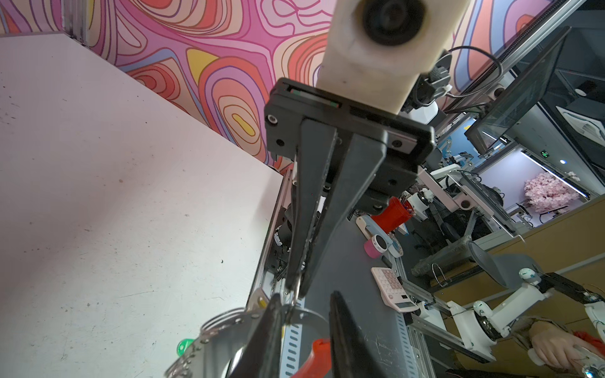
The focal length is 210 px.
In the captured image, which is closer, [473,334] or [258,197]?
[258,197]

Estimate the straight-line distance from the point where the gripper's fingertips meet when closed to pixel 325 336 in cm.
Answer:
45.2

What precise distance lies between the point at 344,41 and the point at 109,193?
50.7 cm

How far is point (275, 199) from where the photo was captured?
0.660m

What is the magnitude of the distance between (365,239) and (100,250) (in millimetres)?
747

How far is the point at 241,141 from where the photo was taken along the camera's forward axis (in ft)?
2.534

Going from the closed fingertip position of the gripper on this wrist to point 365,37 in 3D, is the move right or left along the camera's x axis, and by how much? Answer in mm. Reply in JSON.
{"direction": "right", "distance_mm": 21}

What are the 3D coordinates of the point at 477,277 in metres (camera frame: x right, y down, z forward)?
(1.437, 0.712, 1.757)

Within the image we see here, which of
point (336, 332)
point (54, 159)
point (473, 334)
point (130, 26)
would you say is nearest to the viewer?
point (336, 332)

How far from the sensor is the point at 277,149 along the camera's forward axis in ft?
0.495

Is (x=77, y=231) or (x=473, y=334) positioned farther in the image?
(x=473, y=334)

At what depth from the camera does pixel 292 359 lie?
0.405m

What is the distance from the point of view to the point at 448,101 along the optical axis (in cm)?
63.2

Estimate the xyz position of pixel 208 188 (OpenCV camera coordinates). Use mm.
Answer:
(-245, 6, 540)

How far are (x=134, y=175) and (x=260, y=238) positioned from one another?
0.302m

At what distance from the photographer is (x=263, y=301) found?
0.112 metres

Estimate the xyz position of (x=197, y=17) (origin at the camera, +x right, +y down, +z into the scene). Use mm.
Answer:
(-293, -429, 578)

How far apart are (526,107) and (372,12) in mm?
864

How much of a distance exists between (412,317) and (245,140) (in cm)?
77.4

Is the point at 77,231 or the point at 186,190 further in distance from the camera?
the point at 186,190

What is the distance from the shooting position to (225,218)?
51.5cm

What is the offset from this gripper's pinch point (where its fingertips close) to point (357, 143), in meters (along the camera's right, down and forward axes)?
(0.028, -0.071, 0.016)

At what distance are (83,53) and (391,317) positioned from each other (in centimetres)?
111.5

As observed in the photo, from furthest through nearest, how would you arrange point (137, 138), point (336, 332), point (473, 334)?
point (473, 334) → point (137, 138) → point (336, 332)

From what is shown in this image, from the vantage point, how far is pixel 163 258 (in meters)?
0.386

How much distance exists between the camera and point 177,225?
0.436 meters

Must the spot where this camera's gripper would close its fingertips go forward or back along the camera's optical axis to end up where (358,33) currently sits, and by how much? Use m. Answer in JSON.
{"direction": "back", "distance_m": 0.025}
